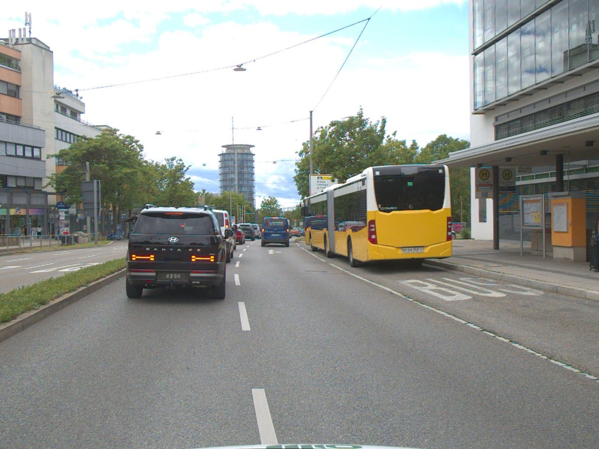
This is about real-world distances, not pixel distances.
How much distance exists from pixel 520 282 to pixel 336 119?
24002 millimetres

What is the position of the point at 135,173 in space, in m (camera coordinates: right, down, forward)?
(-19.73, -5.82, 72.09)

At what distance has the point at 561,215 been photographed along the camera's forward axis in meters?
18.6

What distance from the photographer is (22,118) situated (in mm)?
77734

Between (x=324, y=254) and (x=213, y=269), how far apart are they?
58.3 feet

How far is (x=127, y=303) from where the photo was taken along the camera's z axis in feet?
35.8

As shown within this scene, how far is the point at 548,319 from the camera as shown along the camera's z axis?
9.43 metres

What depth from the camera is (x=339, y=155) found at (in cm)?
3525

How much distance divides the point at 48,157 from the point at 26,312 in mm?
62682

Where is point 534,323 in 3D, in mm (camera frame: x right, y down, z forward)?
(3517, 1418, 9158)

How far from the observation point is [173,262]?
34.2ft

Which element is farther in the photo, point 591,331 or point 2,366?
point 591,331

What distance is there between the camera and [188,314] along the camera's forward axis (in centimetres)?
986

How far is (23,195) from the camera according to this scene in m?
74.2

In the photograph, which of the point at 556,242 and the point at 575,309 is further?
the point at 556,242

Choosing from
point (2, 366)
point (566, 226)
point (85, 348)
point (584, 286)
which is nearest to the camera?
point (2, 366)

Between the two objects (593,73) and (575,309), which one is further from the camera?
(593,73)

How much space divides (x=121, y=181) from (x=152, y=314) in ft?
226

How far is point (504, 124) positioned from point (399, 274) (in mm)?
18237

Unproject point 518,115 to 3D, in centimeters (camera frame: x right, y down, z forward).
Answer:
(1098, -525, 3064)

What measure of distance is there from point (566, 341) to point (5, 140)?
74938 millimetres

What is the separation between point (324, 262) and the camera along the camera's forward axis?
23.1 meters

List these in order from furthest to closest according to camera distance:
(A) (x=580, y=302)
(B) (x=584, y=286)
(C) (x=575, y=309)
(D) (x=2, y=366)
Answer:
1. (B) (x=584, y=286)
2. (A) (x=580, y=302)
3. (C) (x=575, y=309)
4. (D) (x=2, y=366)
